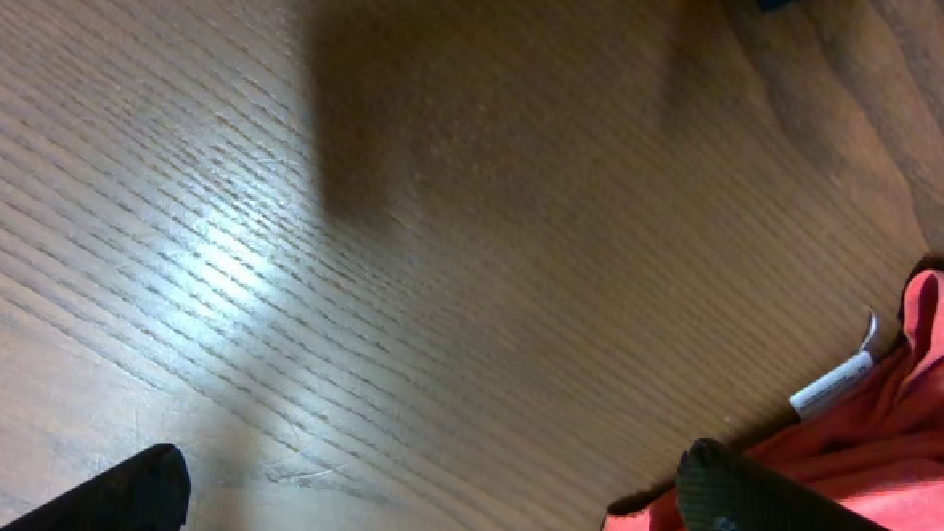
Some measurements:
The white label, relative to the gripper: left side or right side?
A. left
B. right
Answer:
B.
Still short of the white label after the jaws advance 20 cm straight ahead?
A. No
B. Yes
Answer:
A.
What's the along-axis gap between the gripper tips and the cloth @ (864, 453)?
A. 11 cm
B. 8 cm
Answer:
B.
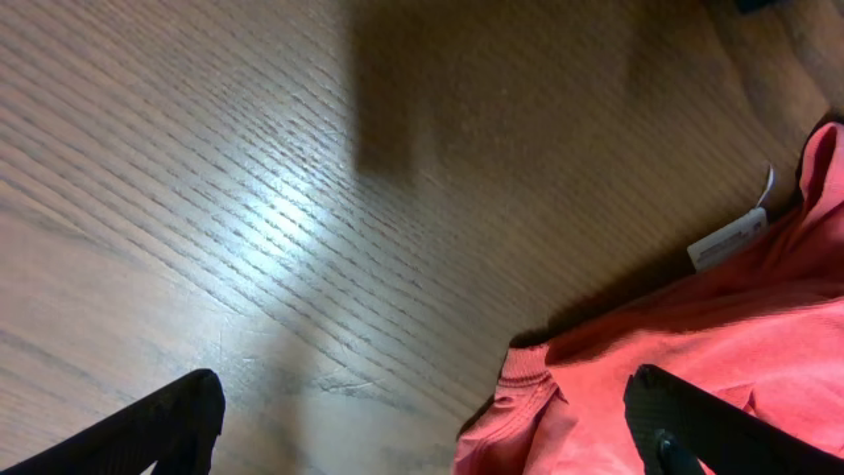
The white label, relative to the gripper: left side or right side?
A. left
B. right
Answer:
B.
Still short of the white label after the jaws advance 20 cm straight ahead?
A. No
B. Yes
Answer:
A.
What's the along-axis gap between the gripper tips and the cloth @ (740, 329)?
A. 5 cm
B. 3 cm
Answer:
A.
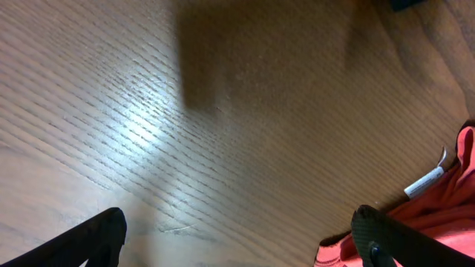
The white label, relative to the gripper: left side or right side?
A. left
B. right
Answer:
B.
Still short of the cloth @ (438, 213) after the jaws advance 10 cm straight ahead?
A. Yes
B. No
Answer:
B.
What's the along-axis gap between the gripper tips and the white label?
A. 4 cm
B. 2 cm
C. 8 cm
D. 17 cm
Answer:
C.
